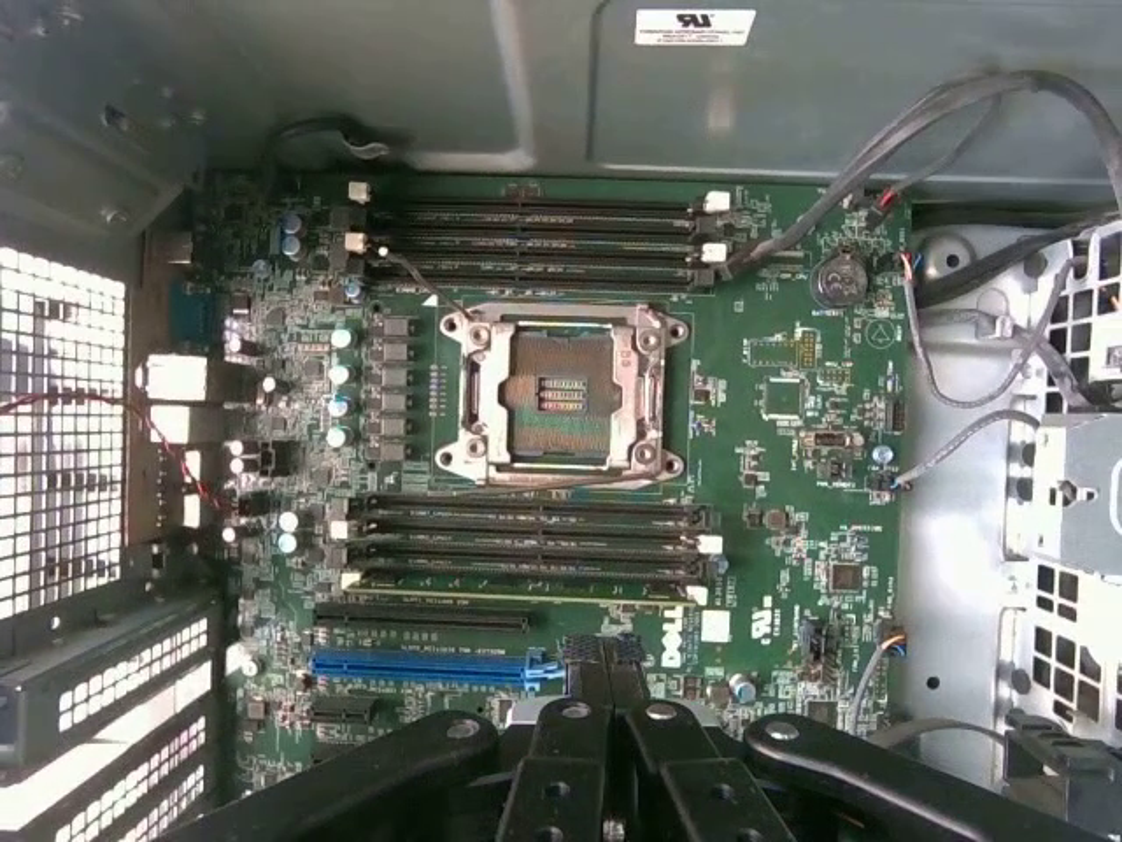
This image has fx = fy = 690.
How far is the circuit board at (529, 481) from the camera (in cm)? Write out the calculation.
True size ≈ 27.6 cm
Opposite edges: (228, 481), (889, 481)
Size in the image = 889 - 228 = 661 px
Depth = focal length × true size / size in the image = 690 × 27.6 / 661 = 28.8 cm
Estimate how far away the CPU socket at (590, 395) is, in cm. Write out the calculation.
True size ≈ 8.3 cm
Opposite edges: (461, 392), (661, 397)
Size in the image = √((661 - 461)² + (397 - 392)²) = 200 px
Depth = focal length × true size / size in the image = 690 × 8.3 / 200 = 28.6 cm
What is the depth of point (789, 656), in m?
0.29
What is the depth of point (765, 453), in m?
0.29
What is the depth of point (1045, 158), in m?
0.26
